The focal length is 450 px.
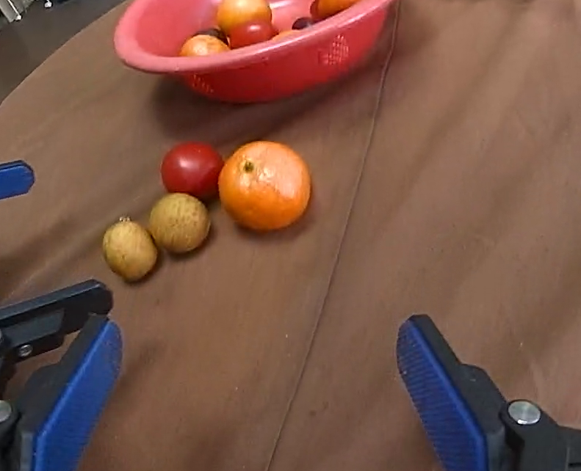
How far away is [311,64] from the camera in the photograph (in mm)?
218

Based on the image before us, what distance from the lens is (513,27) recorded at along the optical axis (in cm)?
24.0

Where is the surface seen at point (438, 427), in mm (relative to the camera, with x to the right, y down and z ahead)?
(32, 42, 88)

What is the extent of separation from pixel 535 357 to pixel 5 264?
0.29m

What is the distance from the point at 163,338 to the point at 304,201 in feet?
0.28

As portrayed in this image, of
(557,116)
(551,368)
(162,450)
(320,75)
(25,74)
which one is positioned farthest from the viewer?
(25,74)

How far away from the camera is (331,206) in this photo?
0.661ft

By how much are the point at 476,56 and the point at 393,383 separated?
19.0 cm

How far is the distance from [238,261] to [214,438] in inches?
3.07

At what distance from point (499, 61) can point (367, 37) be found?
0.260 feet

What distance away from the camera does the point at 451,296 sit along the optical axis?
0.16 metres

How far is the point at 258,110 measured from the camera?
0.832ft

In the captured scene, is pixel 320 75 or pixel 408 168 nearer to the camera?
pixel 408 168

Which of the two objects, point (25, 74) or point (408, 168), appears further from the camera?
point (25, 74)

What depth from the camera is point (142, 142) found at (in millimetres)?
268

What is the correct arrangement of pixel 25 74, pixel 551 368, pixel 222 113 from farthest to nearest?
pixel 25 74 > pixel 222 113 > pixel 551 368

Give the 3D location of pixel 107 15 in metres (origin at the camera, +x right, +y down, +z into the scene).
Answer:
(-0.207, -0.251, 0.440)

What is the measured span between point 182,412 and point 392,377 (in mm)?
81

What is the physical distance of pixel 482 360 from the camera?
14.5cm

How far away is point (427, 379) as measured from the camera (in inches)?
3.77

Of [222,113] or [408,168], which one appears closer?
[408,168]

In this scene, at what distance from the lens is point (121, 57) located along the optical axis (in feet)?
0.75

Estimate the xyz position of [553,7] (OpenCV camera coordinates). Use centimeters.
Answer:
(18.5, -15.2, 24.3)
